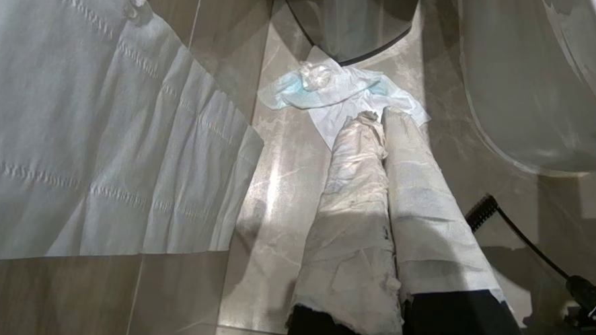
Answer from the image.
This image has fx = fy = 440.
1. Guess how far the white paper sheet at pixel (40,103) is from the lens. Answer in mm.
146 millimetres
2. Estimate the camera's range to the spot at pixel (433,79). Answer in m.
0.749 metres
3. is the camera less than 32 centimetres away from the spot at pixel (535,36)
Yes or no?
no
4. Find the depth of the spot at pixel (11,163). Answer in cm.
14.1 centimetres
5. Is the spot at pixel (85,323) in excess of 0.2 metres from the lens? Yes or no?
yes
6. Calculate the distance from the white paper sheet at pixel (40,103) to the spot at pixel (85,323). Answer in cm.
27.2 centimetres
